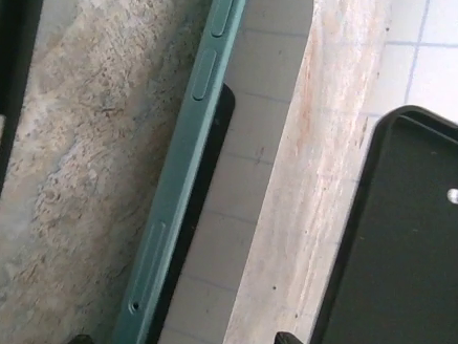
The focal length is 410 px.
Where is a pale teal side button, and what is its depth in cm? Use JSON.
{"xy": [206, 61], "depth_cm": 8.5}
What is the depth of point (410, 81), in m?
0.406
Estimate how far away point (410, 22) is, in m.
0.412
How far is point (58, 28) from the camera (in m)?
0.072
